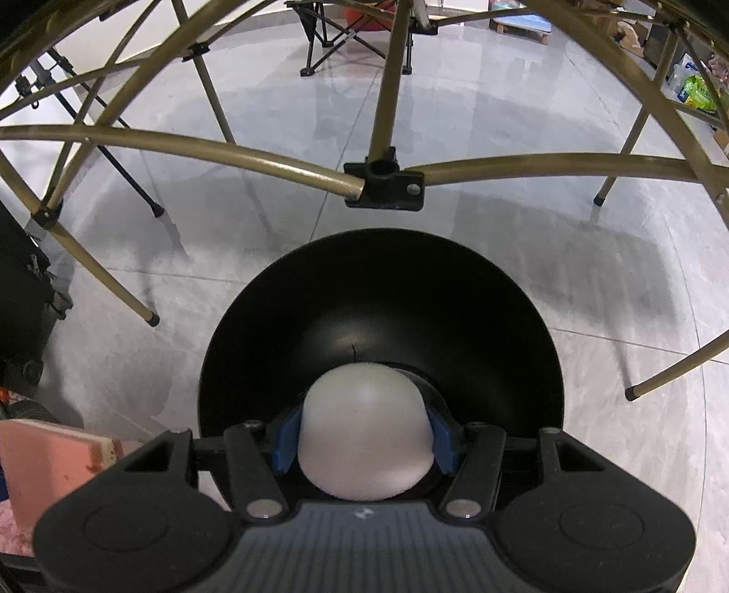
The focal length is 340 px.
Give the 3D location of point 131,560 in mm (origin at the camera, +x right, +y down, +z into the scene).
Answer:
(-38, 37, 34)

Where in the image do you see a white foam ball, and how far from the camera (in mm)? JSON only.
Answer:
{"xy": [364, 434], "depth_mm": 115}

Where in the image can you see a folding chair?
(346,31)

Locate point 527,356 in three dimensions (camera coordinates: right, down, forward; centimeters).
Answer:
(10.7, 1.8, 20.7)

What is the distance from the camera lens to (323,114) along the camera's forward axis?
736 mm

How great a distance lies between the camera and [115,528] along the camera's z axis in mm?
40

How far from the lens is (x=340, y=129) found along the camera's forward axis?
702mm

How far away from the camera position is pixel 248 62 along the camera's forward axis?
0.976 metres

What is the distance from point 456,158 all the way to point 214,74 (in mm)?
1080

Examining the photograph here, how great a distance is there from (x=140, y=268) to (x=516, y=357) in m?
0.690

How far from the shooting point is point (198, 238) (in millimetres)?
593

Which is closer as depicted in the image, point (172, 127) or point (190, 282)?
point (190, 282)

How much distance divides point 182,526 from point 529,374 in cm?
21.3

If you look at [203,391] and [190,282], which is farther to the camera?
[190,282]

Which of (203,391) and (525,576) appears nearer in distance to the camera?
(525,576)

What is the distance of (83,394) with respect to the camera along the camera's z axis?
47.5 cm

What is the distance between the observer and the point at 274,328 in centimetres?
24.2

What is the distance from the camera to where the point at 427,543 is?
0.048m

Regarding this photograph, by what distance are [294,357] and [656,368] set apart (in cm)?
60.2
